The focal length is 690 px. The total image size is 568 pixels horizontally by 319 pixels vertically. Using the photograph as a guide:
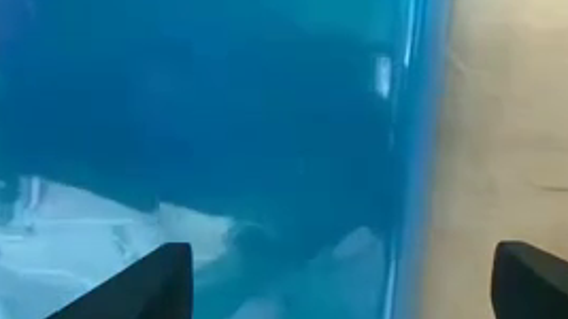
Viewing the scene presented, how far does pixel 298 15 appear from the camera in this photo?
134mm

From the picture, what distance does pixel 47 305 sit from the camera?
19.6 centimetres

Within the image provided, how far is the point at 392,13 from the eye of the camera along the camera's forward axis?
4.76 inches

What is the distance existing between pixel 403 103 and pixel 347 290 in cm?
4.0

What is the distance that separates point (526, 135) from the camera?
0.11 meters

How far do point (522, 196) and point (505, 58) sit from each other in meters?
0.02

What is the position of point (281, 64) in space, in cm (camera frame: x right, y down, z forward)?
(0.0, -1.9, 13.8)

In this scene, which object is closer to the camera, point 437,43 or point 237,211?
point 437,43

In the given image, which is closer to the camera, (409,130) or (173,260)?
(173,260)

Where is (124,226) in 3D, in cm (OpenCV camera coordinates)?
(-4.0, 1.7, 17.6)

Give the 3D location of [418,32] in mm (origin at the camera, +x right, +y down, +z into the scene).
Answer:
(23, -22, 118)

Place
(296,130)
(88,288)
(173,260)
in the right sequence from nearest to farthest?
(173,260) → (296,130) → (88,288)

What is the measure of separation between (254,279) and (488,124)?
0.06 meters

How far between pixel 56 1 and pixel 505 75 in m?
0.12

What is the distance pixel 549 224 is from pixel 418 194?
0.076 ft

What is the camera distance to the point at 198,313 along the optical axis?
6.45 inches

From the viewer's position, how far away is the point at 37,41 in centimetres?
18.2

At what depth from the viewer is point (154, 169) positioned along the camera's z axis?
0.544 feet

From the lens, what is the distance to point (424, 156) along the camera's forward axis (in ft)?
0.41

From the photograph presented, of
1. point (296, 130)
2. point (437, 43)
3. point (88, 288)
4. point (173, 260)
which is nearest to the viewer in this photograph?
point (173, 260)

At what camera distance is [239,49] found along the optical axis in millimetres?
144

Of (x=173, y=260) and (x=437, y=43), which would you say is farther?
(x=437, y=43)
